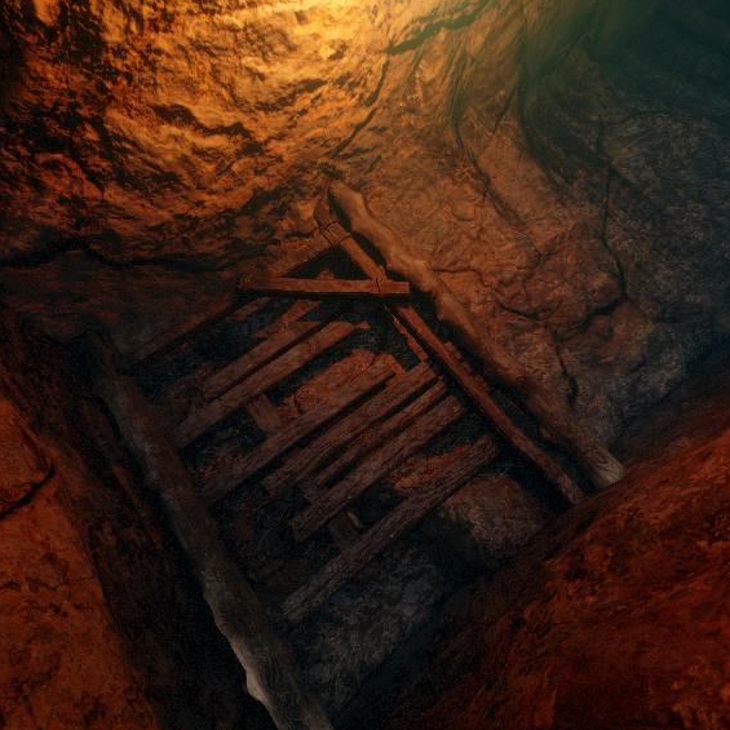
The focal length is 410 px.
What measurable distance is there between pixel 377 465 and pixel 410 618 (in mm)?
1638

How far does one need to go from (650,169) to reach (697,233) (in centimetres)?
116

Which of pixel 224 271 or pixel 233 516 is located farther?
pixel 224 271

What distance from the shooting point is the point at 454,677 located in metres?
2.87

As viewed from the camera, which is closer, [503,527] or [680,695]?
[680,695]

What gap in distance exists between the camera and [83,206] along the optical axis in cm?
345

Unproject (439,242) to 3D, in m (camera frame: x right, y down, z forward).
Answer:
(1.03, -1.69, 5.65)

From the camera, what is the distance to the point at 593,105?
640 cm

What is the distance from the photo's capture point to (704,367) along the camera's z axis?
16.9 ft

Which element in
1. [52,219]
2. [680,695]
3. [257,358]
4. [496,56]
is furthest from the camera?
[496,56]

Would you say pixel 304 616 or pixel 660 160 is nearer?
pixel 304 616

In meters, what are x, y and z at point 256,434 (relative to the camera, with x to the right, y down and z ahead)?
(-1.25, 0.80, 4.75)

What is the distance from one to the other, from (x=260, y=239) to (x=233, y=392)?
2001 millimetres

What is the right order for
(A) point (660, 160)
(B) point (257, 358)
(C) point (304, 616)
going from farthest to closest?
(A) point (660, 160) > (B) point (257, 358) > (C) point (304, 616)

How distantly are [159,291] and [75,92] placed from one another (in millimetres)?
2263

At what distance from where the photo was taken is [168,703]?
9.04 ft

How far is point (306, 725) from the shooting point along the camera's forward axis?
10.9 ft

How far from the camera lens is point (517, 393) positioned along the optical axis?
167 inches

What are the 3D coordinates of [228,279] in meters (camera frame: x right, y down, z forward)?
(-1.81, -1.13, 5.40)

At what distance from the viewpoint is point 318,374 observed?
4.89 m

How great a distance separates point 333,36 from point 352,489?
164 inches

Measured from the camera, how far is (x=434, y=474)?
431 cm

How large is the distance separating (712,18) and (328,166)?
673cm
